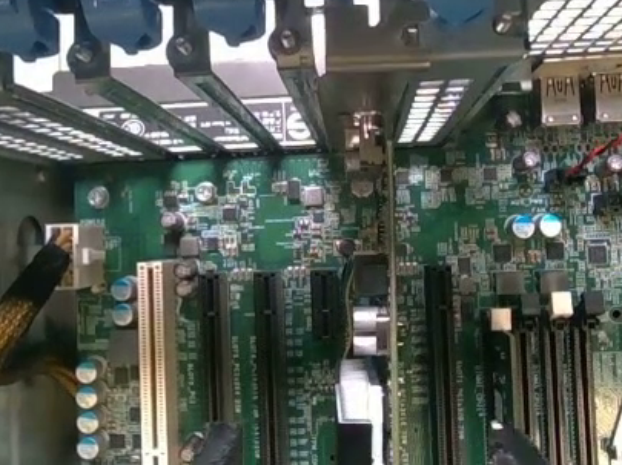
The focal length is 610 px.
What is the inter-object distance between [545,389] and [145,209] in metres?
0.160

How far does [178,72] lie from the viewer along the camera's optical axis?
4.72 inches

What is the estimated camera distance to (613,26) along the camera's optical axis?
0.158 m

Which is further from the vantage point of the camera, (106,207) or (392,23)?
(106,207)

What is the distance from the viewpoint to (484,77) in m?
0.126

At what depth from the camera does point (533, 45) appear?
0.170 m

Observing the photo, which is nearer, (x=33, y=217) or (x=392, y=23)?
(x=392, y=23)

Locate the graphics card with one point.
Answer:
[358, 372]

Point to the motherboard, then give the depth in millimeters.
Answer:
(593, 249), 215 millimeters

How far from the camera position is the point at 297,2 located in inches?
4.52

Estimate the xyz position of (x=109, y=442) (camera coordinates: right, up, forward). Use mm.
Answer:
(-74, -78, 226)

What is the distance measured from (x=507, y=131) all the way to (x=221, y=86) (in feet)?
0.412

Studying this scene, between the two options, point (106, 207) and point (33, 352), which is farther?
point (106, 207)

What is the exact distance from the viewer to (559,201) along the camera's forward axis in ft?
0.709

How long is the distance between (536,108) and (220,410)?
6.16 inches

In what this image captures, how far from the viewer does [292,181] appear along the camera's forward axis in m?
0.225

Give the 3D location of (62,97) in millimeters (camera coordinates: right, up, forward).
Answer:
(-56, 31, 135)

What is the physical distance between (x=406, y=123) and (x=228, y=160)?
0.256 ft

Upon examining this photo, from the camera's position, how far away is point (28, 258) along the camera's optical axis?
0.214 m
